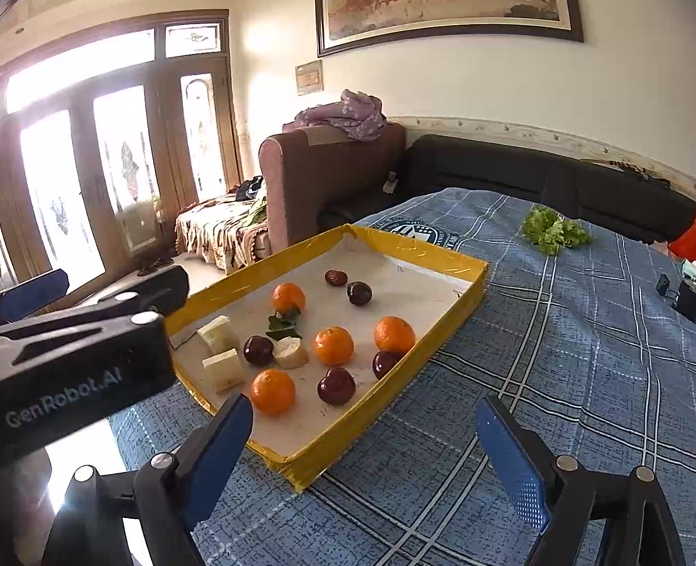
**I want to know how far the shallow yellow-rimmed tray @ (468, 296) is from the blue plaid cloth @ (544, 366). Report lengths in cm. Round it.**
10 cm

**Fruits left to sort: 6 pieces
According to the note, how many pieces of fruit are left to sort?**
There are 6 pieces left to sort.

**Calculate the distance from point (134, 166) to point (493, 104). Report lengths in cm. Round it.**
298 cm

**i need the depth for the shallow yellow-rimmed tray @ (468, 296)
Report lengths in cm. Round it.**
29 cm

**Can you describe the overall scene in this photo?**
A gripper reaches over a surface covered with blue plaid cloth in a living room. On the cloth is a shallow yellow-edged tray holding orange citrus fruits, dark round fruits and pale chunks, with some leafy greens lying farther back. Behind it are a dark sofa, a framed picture and bright glass-paned doors.

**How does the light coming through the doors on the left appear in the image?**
It is very bright, leaving the glass panes washed out to white.

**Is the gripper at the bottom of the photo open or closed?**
The gripper is open, with its two fingers spread wide apart.

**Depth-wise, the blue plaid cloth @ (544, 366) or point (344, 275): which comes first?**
The blue plaid cloth @ (544, 366)

